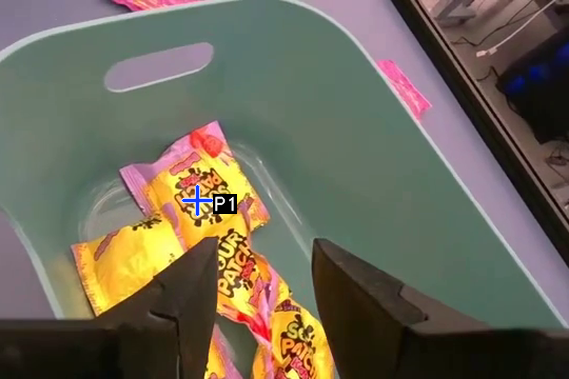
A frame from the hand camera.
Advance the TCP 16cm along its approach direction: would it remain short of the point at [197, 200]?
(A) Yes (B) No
B
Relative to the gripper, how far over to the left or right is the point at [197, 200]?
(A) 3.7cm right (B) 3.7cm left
B
